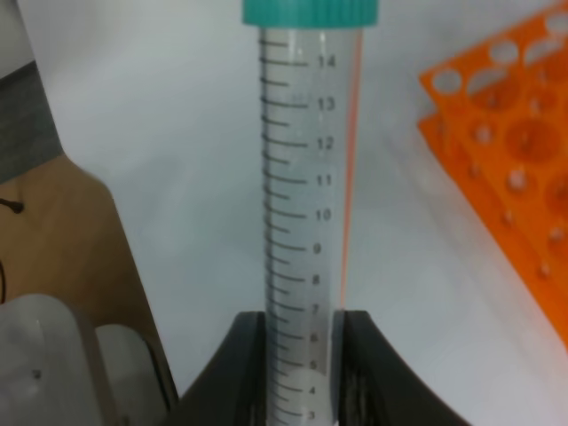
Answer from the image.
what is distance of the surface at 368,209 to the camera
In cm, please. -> In this image, the depth of the surface at 368,209 is roughly 33.0 cm.
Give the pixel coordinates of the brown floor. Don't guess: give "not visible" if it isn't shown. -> 81,240
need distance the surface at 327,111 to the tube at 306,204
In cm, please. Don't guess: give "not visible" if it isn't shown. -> The surface at 327,111 and the tube at 306,204 are 1.6 cm apart.
